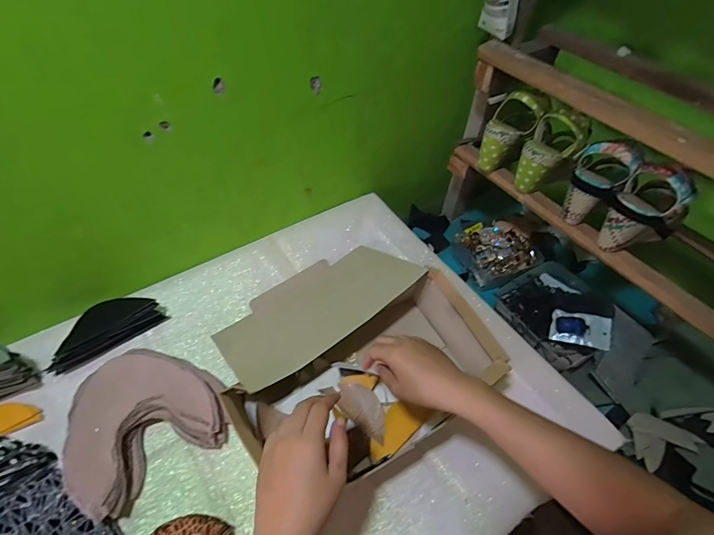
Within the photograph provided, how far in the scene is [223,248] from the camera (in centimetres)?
70.4

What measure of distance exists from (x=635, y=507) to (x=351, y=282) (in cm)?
44.3

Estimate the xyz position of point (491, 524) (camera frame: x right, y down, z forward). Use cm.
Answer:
(16.8, 32.2, 47.4)

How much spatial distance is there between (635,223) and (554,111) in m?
0.222

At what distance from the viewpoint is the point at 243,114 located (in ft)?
1.811

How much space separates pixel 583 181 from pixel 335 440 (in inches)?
20.75

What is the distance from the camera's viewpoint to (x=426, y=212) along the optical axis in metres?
1.003

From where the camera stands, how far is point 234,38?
486mm

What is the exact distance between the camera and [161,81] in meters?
0.473

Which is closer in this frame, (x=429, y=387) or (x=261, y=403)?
(x=429, y=387)

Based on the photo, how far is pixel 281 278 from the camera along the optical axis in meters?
0.701

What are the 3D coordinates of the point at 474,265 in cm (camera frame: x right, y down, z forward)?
(26.0, -0.5, 84.0)

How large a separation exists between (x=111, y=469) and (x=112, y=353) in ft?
0.619

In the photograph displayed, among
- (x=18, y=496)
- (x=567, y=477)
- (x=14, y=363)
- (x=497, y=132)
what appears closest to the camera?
(x=567, y=477)

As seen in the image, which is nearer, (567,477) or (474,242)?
(567,477)

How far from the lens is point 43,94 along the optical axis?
1.380 feet

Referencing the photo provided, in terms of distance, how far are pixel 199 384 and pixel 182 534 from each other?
17.1 centimetres

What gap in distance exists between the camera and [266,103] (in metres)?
0.557

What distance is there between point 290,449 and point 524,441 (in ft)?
0.702

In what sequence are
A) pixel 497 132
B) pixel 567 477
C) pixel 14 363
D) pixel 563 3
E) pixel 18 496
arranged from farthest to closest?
pixel 563 3
pixel 497 132
pixel 14 363
pixel 18 496
pixel 567 477

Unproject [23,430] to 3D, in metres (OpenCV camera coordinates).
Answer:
(-0.447, 0.219, 0.509)

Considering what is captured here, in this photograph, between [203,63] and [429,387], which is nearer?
[429,387]

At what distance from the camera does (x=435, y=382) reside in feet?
1.278
